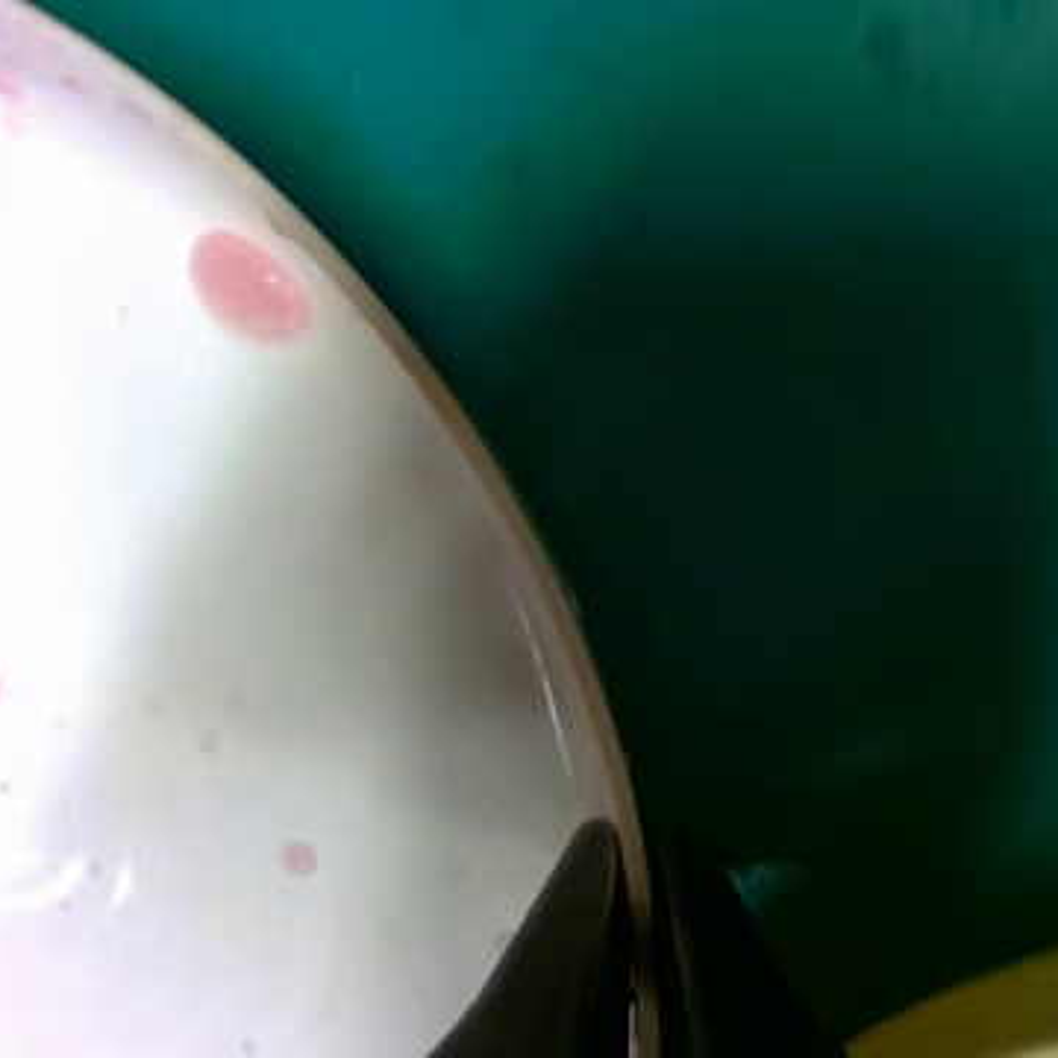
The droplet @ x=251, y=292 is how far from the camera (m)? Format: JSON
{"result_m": 0.102}
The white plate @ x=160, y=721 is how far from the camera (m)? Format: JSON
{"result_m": 0.122}
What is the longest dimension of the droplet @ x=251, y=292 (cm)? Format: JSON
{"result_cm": 1.5}
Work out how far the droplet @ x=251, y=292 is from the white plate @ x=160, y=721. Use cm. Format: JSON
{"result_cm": 5.8}
